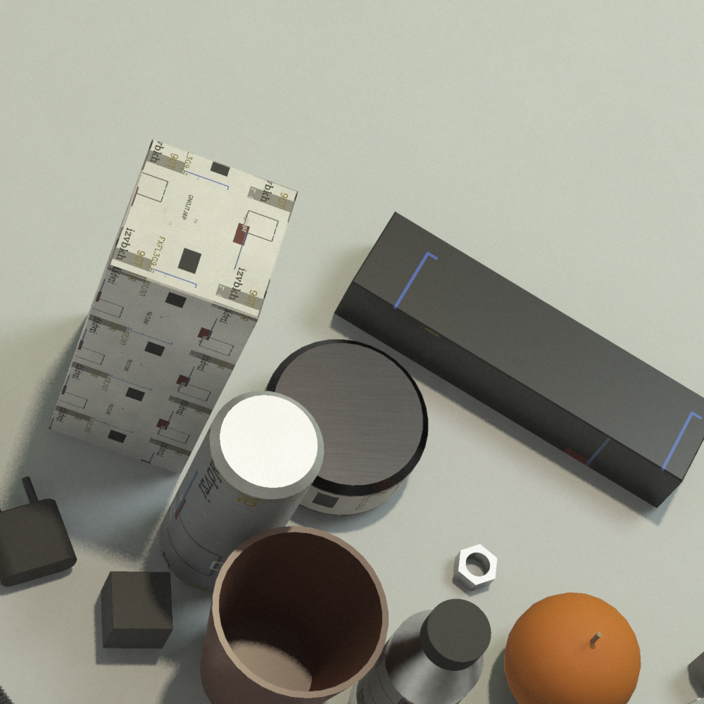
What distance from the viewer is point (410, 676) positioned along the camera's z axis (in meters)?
1.218

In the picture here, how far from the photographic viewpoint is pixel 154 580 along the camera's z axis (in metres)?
1.269

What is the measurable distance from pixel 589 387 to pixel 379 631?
0.208 metres

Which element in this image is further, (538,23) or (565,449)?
(538,23)

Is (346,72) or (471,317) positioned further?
(346,72)

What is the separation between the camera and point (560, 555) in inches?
53.54

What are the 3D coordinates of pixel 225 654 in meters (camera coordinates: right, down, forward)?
(-0.057, 0.136, 1.199)

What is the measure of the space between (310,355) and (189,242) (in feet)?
0.576

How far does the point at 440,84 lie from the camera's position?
4.794ft

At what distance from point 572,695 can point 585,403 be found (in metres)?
0.161

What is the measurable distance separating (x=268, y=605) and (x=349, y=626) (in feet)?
0.170

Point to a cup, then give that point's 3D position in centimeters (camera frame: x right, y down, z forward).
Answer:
(292,620), at (-2.9, 13.1, 129.5)

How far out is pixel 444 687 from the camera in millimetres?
1216

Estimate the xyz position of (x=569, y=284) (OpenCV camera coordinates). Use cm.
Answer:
(11.7, -3.6, 142.8)

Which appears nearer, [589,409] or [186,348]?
[186,348]

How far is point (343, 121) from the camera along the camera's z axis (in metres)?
1.436

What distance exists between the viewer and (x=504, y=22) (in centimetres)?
148.9

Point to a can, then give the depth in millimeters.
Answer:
(356,422), 1324 millimeters

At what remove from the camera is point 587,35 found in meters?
1.499
